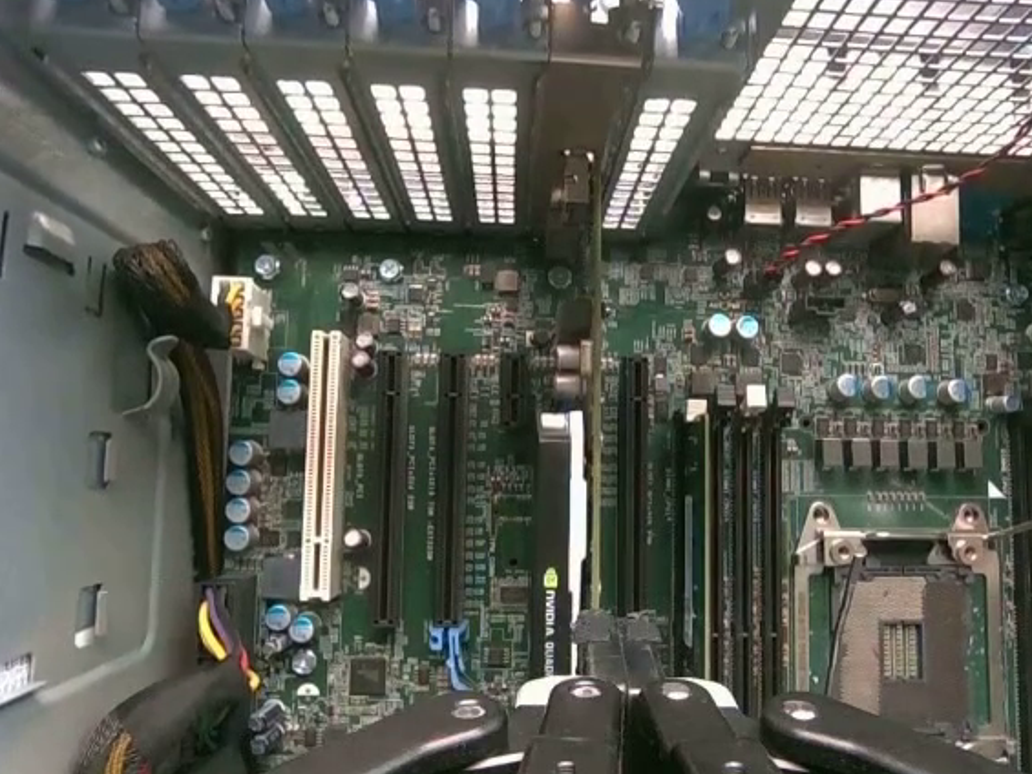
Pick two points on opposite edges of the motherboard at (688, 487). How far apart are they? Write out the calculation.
Real span ≈ 27.3 cm
Endpoints: (228, 492), (1012, 484)
Apparent span = √((1012 − 228)² + (492 − 484)²) = 784 px
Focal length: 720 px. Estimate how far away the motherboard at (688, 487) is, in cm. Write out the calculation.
Distance from the camera = focal length × real span / apparent span = 720 × 27.3 / 784 = 25.1 cm
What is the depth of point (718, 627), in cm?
24.3
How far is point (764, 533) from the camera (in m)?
0.248
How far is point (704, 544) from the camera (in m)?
0.244
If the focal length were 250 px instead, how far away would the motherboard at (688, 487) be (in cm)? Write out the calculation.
Distance from the camera = focal length × real span / apparent span = 250 × 27.3 / 784 = 8.7 cm
